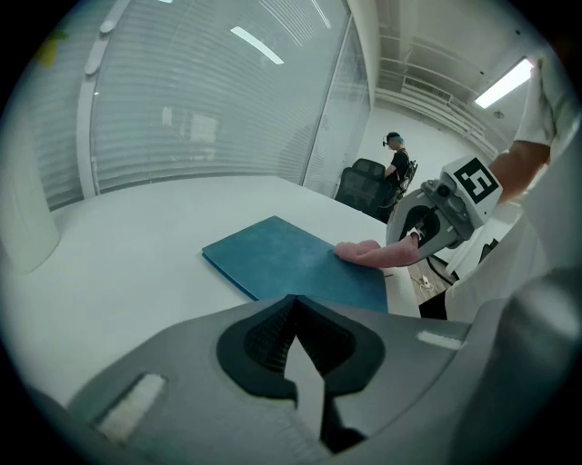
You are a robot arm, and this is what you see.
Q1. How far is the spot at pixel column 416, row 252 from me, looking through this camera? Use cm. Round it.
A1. 12 centimeters

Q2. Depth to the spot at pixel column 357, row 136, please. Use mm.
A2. 1970 millimeters

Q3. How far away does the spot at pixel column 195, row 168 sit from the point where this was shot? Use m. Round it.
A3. 0.36 meters

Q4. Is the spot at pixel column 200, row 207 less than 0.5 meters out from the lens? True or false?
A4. true

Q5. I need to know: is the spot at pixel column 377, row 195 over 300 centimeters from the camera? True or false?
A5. false

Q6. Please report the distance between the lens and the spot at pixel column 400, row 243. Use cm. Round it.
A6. 14 centimeters

